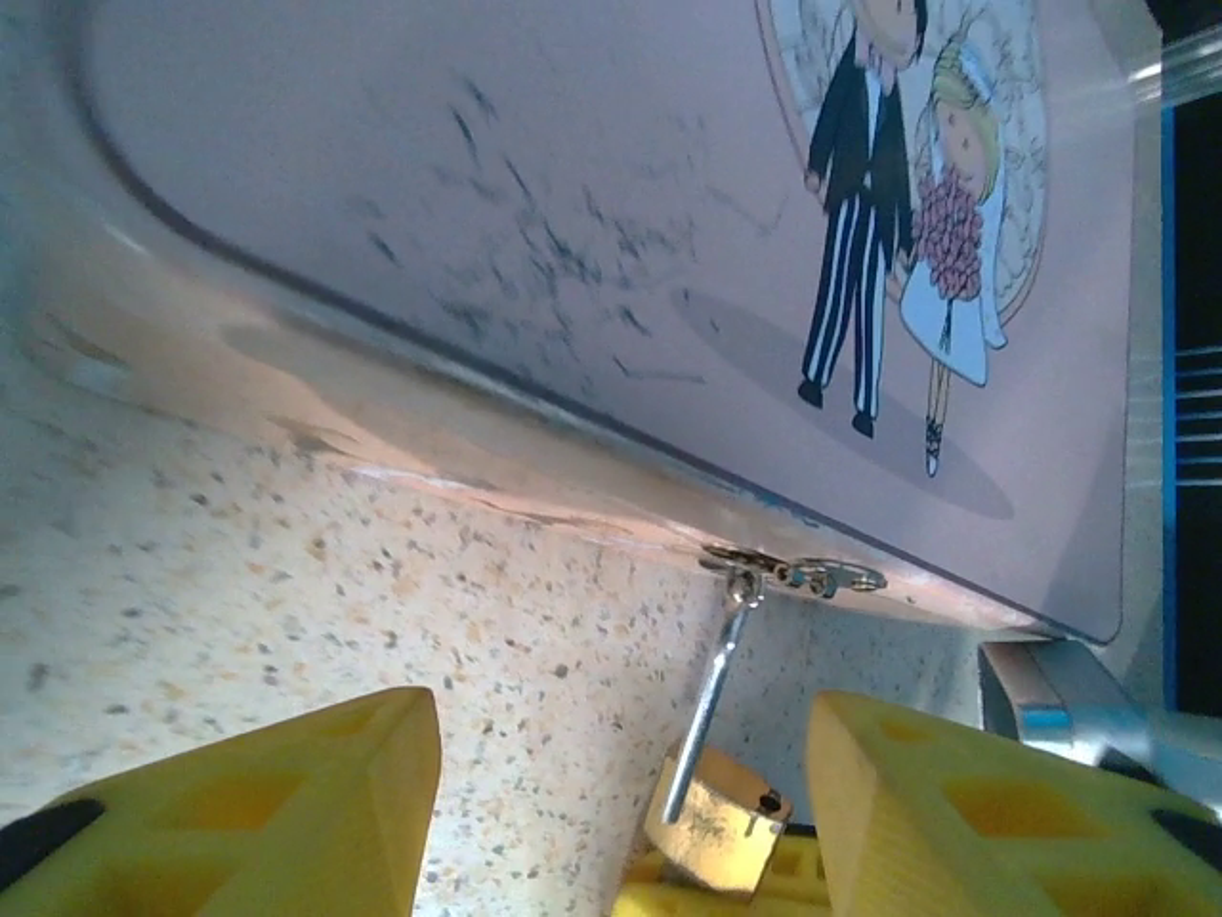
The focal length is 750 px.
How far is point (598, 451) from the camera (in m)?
0.087
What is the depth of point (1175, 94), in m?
0.645
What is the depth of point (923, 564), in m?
0.129
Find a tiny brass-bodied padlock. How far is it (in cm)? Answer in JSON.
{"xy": [718, 845], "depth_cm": 17.9}
